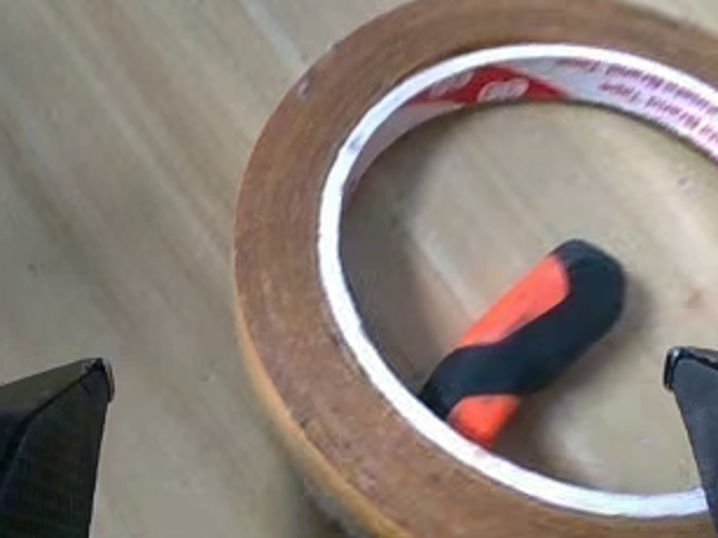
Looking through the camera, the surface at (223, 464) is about 13.9 centimeters away.
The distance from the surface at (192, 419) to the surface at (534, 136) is 7.8 centimeters.
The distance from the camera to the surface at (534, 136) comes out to 16.7 centimeters.
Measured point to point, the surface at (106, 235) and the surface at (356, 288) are 4.2 centimeters apart.
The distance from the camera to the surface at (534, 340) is 13.8 centimeters.
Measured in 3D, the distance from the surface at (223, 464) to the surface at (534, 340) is 5.0 centimeters.
